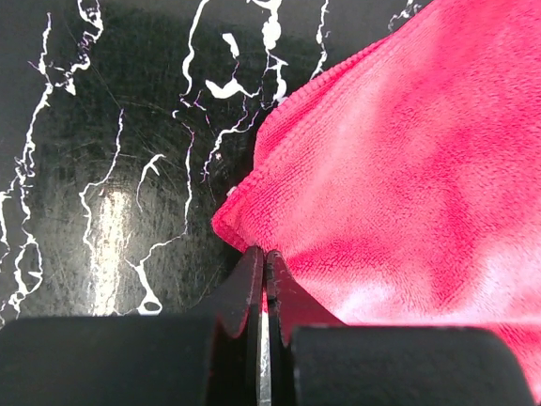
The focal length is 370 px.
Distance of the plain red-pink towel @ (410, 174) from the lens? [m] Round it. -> 0.18
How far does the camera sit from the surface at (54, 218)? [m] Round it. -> 0.16
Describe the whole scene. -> A soft, plain red-pink cloth covers much of the right side of the view, with one corner pointing left. Under it is a glossy black surface with jagged white veins and a bright reflection on the left. Two dark gripper fingers come in from the bottom and meet at the cloth's corner.
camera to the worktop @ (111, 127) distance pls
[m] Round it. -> 0.16
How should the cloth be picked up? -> Pinch a corner and lift gently.
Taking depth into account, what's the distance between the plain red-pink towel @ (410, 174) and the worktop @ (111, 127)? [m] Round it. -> 0.14
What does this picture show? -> A black gripper is at the corner of a red-pink cloth lying on a shiny black surface with white, marble-like veins.
